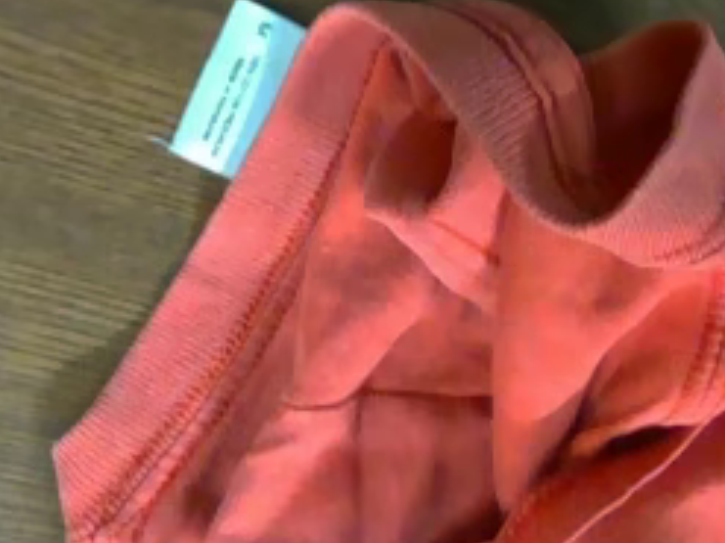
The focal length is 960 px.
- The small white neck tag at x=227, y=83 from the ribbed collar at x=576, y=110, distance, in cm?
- 7.1 cm
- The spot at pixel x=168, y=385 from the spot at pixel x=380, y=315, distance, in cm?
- 4.7 cm
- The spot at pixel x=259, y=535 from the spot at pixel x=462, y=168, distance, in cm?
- 9.0 cm
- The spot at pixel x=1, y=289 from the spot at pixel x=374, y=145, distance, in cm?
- 8.1 cm
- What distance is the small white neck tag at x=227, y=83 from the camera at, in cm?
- 19.4 cm
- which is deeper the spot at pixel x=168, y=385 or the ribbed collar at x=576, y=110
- the spot at pixel x=168, y=385
